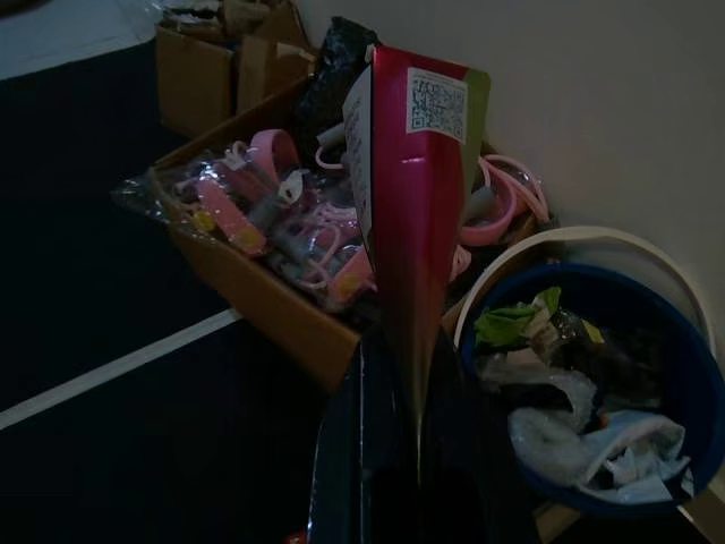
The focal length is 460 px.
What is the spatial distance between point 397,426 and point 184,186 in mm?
648

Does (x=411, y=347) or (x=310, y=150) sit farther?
(x=310, y=150)

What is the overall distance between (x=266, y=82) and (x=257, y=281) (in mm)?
545

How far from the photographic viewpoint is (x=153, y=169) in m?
0.693

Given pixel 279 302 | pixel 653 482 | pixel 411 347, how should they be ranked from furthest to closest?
pixel 279 302, pixel 653 482, pixel 411 347

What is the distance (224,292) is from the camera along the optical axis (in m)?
0.776

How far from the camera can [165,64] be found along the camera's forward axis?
3.727 ft

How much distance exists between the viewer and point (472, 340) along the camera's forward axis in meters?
0.569

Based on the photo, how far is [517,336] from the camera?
581mm

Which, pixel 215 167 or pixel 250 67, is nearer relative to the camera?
pixel 215 167

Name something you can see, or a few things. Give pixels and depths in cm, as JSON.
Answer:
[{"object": "round blue rubbish bin", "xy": [690, 385], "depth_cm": 53.3}]

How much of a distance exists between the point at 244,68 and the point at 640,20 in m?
0.792

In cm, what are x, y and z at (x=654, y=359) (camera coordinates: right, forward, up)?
(34.8, 55.0, -11.1)

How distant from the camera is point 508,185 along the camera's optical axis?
60.7 centimetres

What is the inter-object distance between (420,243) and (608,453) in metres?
0.525

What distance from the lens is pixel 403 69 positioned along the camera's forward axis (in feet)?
0.312

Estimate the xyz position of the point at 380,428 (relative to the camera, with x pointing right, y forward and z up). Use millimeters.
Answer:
(3, 68, -24)

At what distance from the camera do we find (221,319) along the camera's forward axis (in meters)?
0.934
